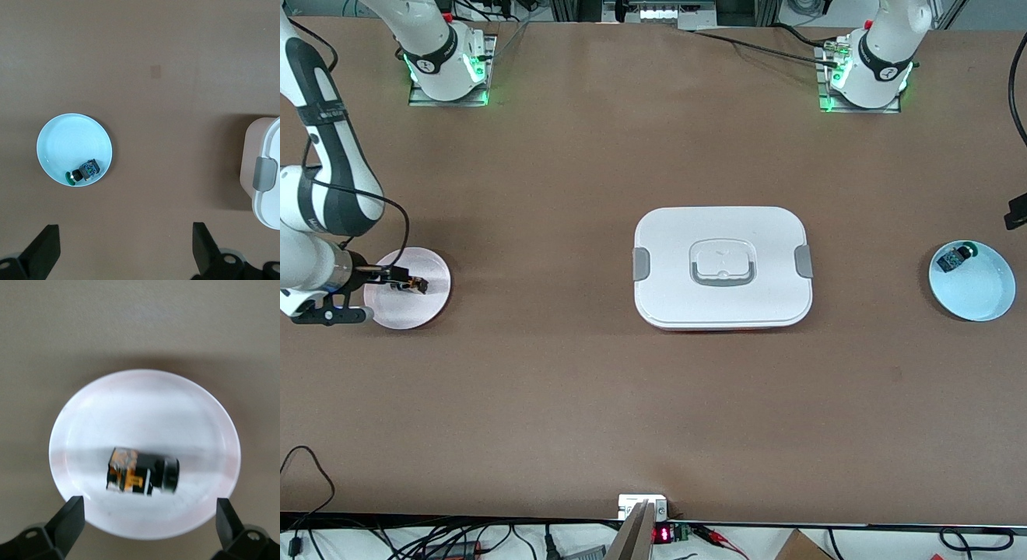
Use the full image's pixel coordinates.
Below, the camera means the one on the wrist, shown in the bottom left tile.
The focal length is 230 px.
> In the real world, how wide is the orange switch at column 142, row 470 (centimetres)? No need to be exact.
~4 cm.
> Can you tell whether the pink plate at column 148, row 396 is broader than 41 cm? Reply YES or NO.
NO.
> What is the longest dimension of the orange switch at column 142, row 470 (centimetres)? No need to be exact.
~7 cm.
